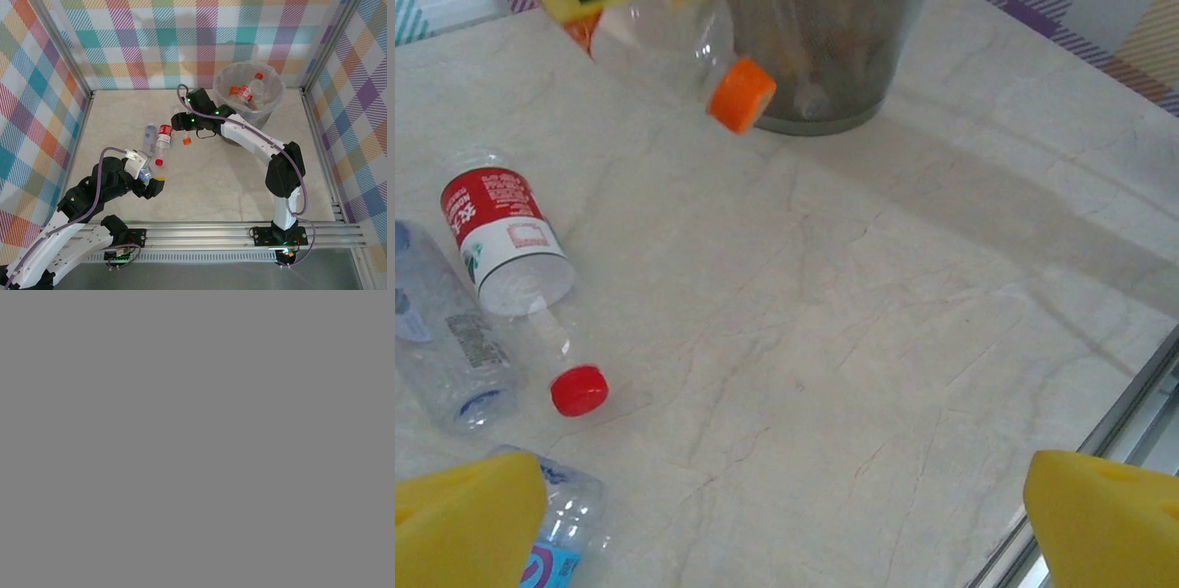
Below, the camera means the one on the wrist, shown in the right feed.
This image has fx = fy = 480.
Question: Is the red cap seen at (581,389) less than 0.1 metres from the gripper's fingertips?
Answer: No

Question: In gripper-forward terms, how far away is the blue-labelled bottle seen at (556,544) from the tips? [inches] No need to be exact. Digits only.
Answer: 3

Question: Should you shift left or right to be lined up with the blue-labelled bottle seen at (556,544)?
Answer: left

